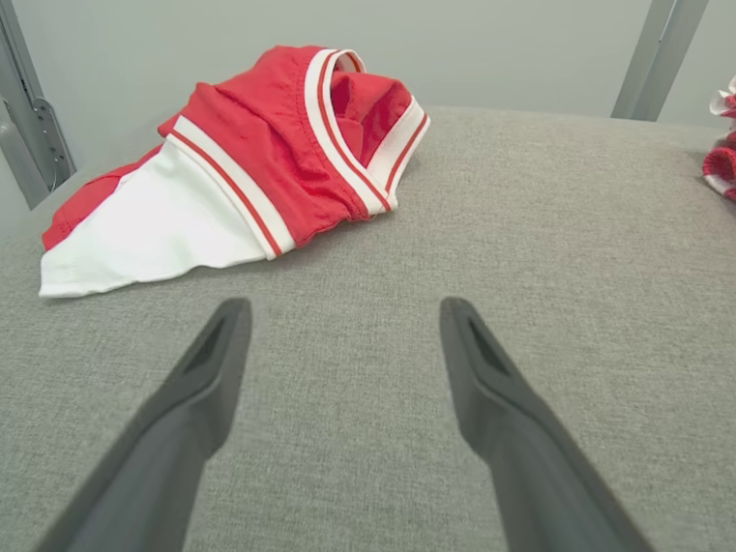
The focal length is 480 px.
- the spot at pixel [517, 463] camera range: 3 inches
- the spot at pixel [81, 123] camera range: 32 inches
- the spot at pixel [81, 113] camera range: 32 inches
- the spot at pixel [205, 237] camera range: 10 inches
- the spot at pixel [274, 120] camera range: 11 inches
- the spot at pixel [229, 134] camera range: 11 inches
